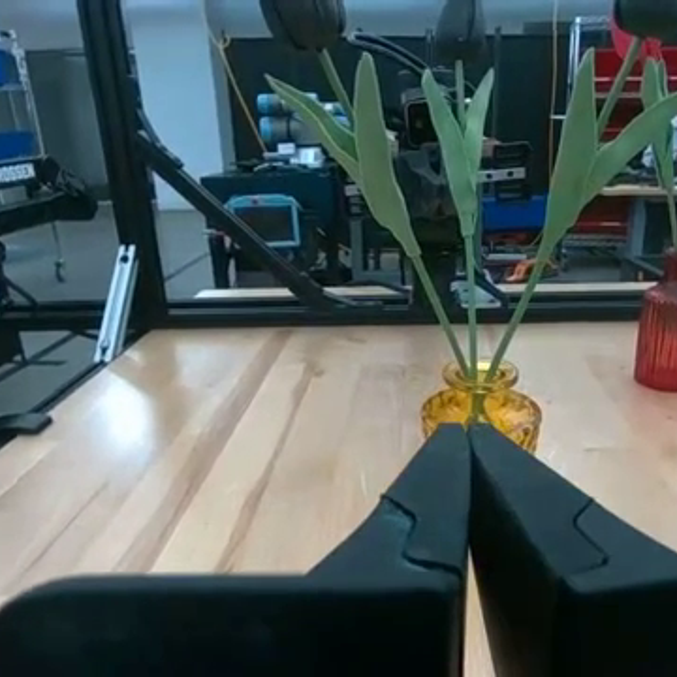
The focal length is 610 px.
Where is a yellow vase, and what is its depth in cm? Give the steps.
Pixel: (510, 410)
Edge pixels: (435, 393), (541, 411)
Size in pixels = sqrt((541 - 435)^2 + (411 - 393)^2) = 108 px
Actual size: about 6.5 cm
Depth = focal length * actual size / size in pixels = 610 * 6.5 / 108 = 36.7 cm
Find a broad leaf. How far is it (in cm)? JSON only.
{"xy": [647, 123], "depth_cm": 29.5}
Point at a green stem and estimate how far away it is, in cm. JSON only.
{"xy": [326, 59], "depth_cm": 27.1}
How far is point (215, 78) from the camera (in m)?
4.56
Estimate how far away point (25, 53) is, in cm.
388.0
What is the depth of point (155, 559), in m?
0.36
